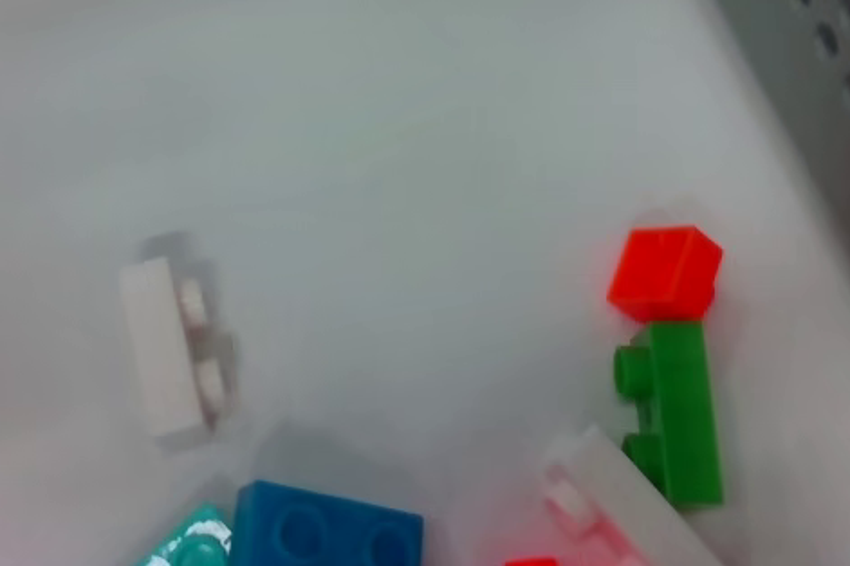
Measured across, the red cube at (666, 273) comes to 1.8 cm.
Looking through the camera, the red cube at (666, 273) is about 20.1 cm away.
